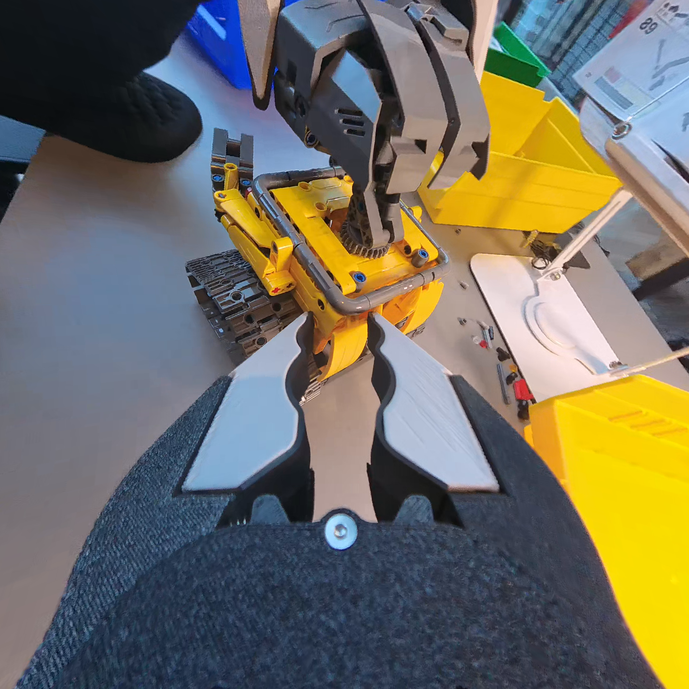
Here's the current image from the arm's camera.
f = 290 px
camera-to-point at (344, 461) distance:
21.3 cm.
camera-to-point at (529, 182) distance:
34.6 cm.
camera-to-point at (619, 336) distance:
39.2 cm.
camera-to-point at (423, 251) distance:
15.7 cm.
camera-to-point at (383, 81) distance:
9.6 cm.
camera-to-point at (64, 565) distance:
14.7 cm.
